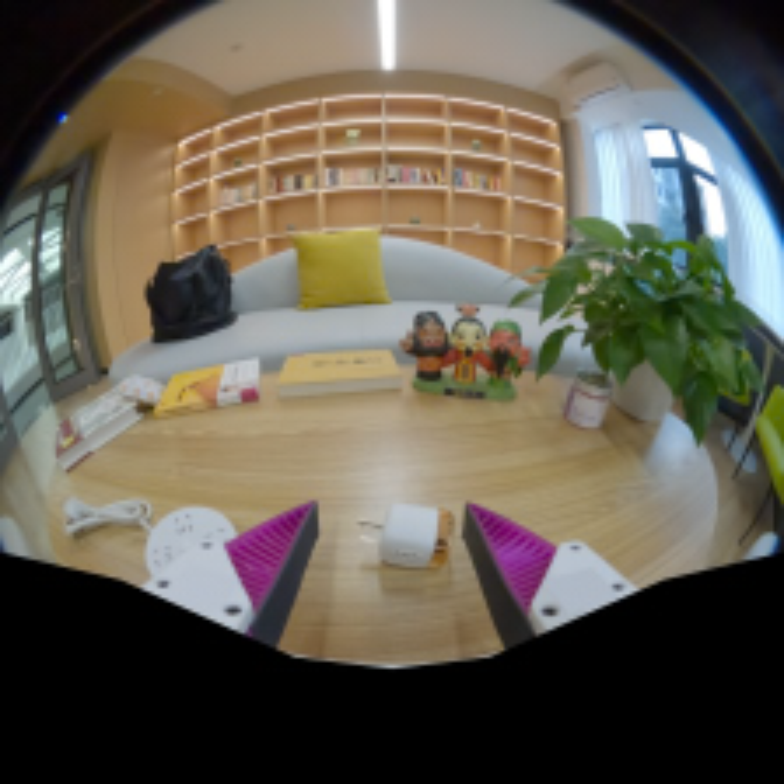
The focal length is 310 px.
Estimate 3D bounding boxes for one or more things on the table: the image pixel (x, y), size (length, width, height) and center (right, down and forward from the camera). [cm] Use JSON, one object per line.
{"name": "white plastic charger", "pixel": [407, 533], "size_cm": [4.1, 3.2, 5.4], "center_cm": [1.2, 12.0, 21.7]}

